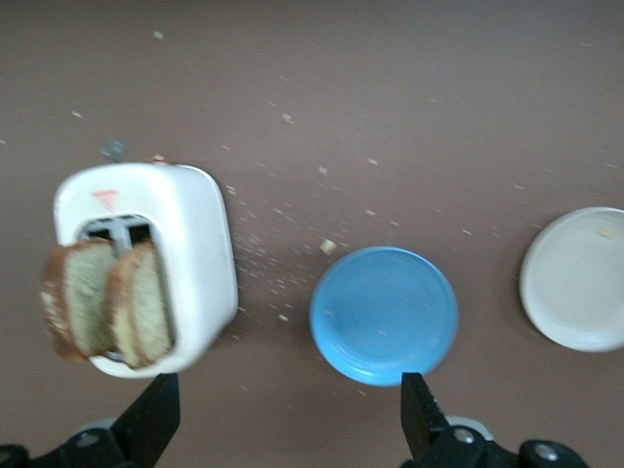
1. Which of the spot at pixel (179, 376) and the spot at pixel (437, 417) is at the greater distance from the camera?
(A) the spot at pixel (437, 417)
(B) the spot at pixel (179, 376)
(B) the spot at pixel (179, 376)
2. What's the range from the camera to the spot at pixel (602, 102)?
(A) 231 mm
(B) 494 mm
(C) 108 mm
(B) 494 mm
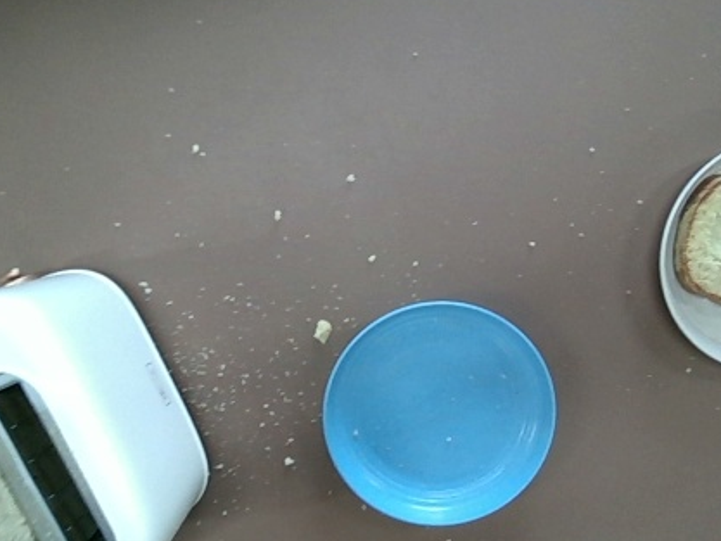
3. What's the range from the camera to the spot at pixel (312, 325)?
(A) 1939 mm
(B) 1057 mm
(C) 3557 mm
(D) 576 mm
(D) 576 mm
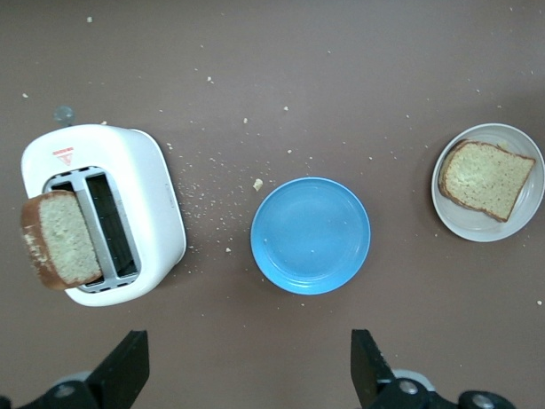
4. What's the range from the camera to the spot at pixel (399, 105)?
(A) 567 mm
(B) 376 mm
(C) 1283 mm
(D) 853 mm
(A) 567 mm
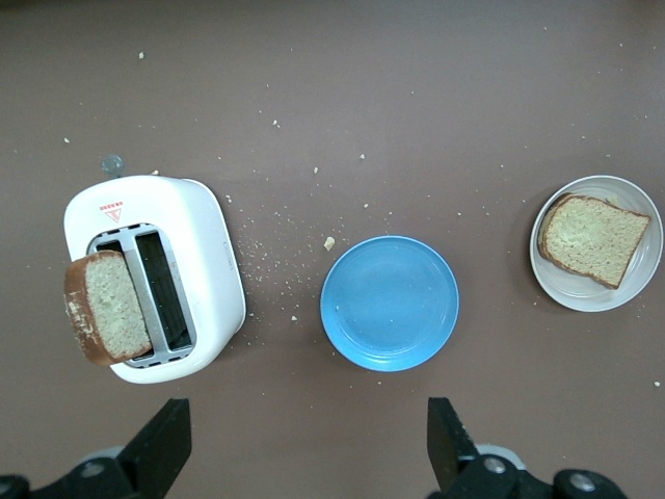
5. What's the range from the camera to the spot at pixel (55, 238)?
(A) 359 mm
(B) 564 mm
(B) 564 mm
